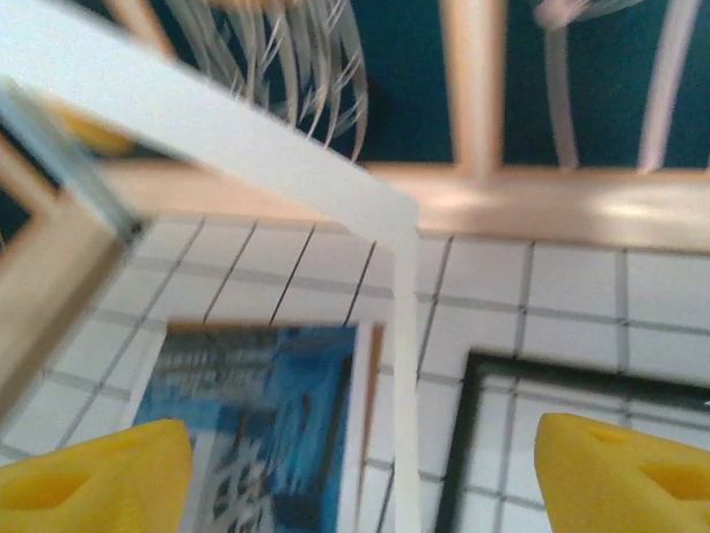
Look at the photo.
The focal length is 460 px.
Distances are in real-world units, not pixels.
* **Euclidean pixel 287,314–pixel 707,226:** 48.0 centimetres
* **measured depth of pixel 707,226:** 48.0 centimetres
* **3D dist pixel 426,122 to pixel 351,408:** 31.4 centimetres
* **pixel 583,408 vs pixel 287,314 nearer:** Pixel 583,408
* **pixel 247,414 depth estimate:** 51.0 centimetres
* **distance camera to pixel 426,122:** 48.4 centimetres
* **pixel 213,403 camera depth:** 52.8 centimetres
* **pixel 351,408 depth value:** 48.7 centimetres
